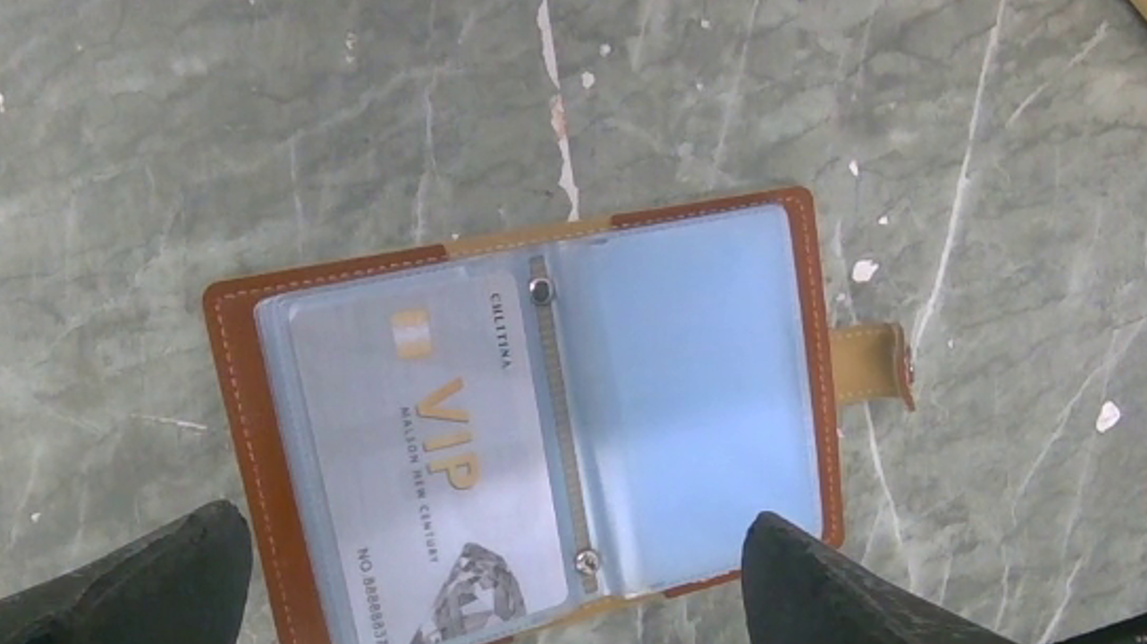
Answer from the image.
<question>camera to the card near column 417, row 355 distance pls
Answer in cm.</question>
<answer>The depth is 21.4 cm.</answer>
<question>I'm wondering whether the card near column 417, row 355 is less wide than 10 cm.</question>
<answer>Yes</answer>
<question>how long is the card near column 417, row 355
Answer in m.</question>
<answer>0.086 m end to end.</answer>
